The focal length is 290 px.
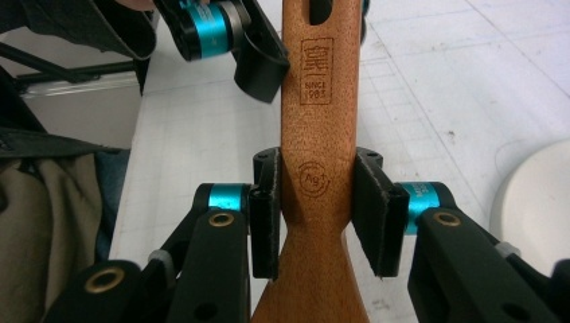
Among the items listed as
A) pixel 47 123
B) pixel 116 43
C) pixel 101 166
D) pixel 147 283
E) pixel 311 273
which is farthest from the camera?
pixel 47 123

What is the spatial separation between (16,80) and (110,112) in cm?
51.6

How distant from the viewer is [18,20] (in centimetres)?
25.6

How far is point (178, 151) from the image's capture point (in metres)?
0.24

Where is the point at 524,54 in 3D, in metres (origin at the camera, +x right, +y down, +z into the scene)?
(0.234, -0.104, 0.284)

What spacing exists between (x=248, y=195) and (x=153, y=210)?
6.14 inches

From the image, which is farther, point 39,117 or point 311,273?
point 39,117

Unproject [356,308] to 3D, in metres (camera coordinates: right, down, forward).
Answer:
(0.021, 0.044, 0.086)

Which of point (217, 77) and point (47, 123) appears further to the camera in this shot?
point (47, 123)

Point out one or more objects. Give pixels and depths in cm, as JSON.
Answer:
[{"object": "stamped handle", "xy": [317, 101], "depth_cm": 8.6}]

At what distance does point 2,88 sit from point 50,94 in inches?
48.66

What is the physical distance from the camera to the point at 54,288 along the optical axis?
0.673 ft

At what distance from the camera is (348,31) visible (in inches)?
3.38

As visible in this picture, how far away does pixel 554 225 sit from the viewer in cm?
17.4

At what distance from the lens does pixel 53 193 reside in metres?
0.25

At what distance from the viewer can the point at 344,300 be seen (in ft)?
0.28

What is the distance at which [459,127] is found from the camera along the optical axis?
235 mm

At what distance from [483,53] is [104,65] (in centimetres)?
154.7
